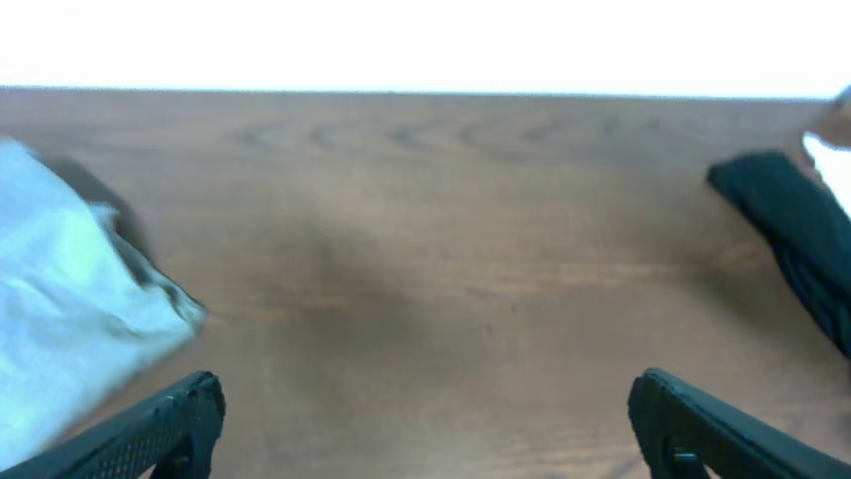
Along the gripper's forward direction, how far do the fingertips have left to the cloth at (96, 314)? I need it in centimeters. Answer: About 21.8 cm.
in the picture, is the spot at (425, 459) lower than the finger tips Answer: Yes.
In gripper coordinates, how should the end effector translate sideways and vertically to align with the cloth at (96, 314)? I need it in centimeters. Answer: 27.4 cm to the left, 13.8 cm down.
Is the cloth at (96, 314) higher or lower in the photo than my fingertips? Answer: Higher.
